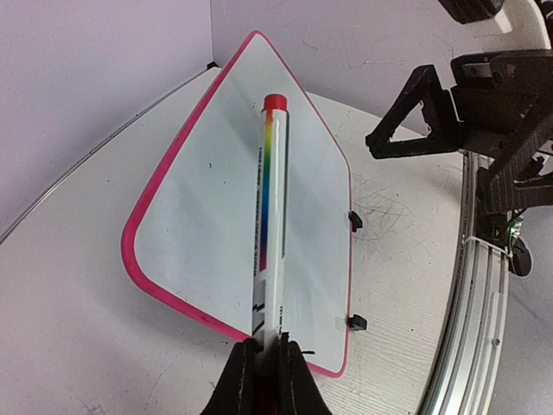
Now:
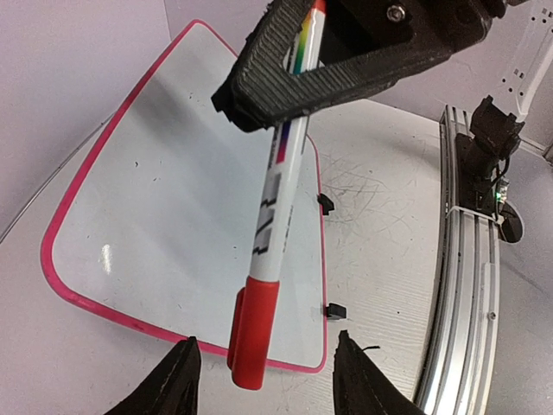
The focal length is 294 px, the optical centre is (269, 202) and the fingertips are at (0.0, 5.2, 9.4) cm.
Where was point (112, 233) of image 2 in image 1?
[188, 229]
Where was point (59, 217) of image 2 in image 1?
[141, 207]
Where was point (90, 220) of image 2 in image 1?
[169, 214]
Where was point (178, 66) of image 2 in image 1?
[243, 74]
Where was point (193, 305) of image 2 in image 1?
[250, 304]
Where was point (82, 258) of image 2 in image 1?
[161, 250]
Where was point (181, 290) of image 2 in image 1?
[241, 289]
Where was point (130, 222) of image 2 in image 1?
[204, 221]
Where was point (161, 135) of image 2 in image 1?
[232, 140]
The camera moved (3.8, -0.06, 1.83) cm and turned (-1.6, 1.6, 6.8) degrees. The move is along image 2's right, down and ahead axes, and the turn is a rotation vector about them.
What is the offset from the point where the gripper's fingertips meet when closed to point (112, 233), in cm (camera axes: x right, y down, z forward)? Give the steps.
Same point in image 1: (188, 229)
Lens distortion: too large to triangulate
Depth ≈ 14.9 cm
Right of the camera ≈ -8.8 cm
Down from the camera ≈ 1.7 cm
From the fingertips = (right, down, depth) - fingertips = (-8.8, 1.7, 14.9) - (0.0, 5.2, 9.4) = (-8.8, -3.5, 5.5) cm
Between the fingers? no
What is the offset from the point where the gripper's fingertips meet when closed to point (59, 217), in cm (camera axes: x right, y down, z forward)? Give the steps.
Same point in image 1: (141, 207)
Lens distortion: too large to triangulate
Depth ≈ 12.6 cm
Right of the camera ≈ -10.9 cm
Down from the camera ≈ 0.8 cm
From the fingertips = (right, down, depth) - fingertips = (-10.9, 0.8, 12.6) - (0.0, 5.2, 9.4) = (-10.9, -4.4, 3.2) cm
Between the fingers? no
